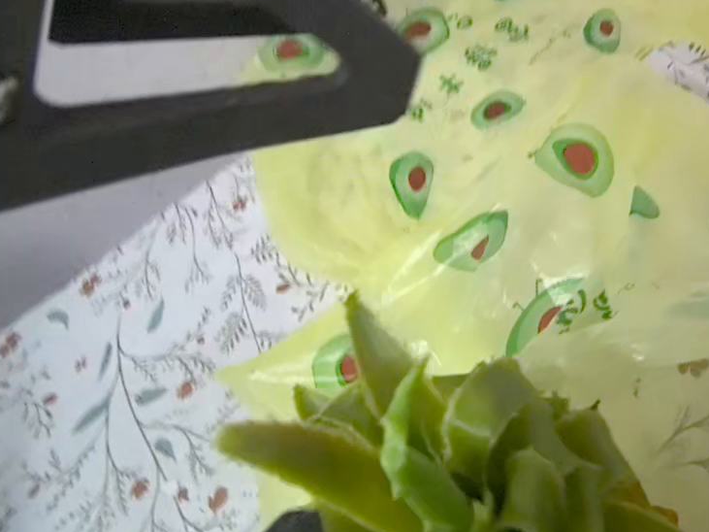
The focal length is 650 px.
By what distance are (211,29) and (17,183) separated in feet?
0.15

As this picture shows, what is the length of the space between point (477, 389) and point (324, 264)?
1.095 feet

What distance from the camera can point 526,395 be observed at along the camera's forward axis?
15.6 cm

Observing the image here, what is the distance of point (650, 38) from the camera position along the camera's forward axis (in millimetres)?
447

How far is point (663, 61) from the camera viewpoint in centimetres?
43.1

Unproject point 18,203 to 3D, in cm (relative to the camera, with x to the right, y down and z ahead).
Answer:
(-4.6, -0.9, 11.3)

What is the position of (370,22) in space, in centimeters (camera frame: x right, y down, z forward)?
(0.3, -4.1, 11.7)

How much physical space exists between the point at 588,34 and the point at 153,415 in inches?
15.52

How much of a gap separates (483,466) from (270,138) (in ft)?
0.26

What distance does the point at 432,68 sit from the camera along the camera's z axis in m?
0.54

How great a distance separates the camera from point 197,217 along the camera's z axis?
1.922 feet

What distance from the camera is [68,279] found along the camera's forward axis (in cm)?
69.1

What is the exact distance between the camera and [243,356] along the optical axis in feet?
1.57

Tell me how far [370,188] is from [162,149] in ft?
1.28

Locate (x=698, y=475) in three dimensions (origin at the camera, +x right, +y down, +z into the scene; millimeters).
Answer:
(161, 95, 289)

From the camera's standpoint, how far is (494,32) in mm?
534

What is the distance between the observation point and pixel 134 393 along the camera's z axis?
1.663ft

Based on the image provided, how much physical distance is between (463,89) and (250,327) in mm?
225
